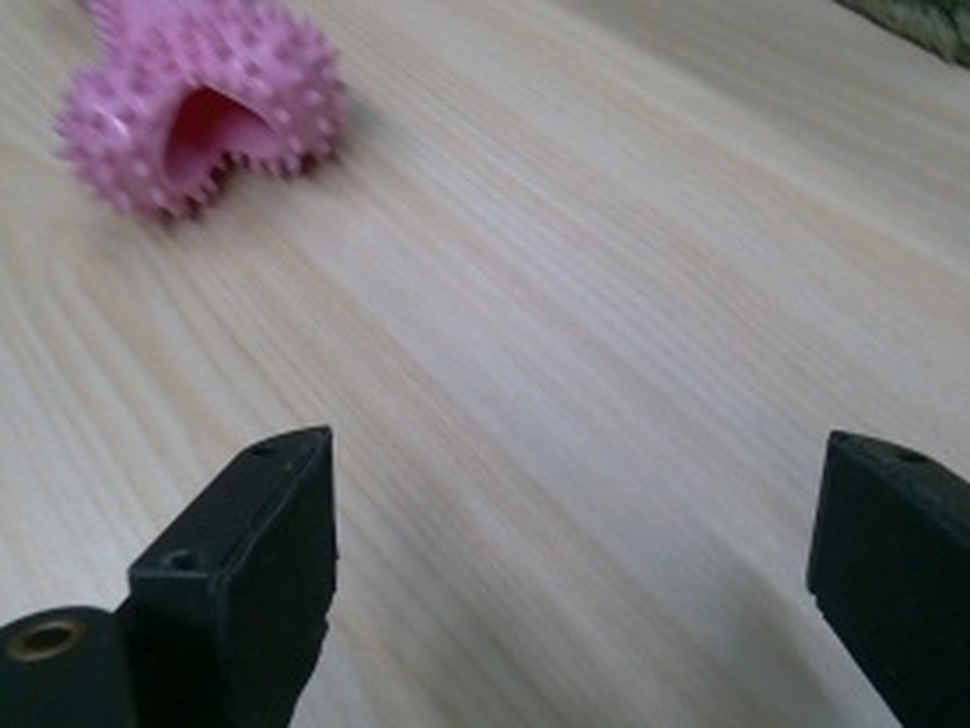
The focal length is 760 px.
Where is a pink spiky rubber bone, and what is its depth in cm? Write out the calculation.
Location: (208, 92)
Endpoints: (64, 108), (337, 108)
Span in the image = 337 - 64 = 273 px
True span ≈ 5.1 cm
Distance from the camera = focal length · true span / span in the image = 760 · 5.1 / 273 = 14.2 cm
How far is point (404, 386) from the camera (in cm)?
14.2
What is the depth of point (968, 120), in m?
0.158
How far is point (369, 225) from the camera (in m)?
0.161
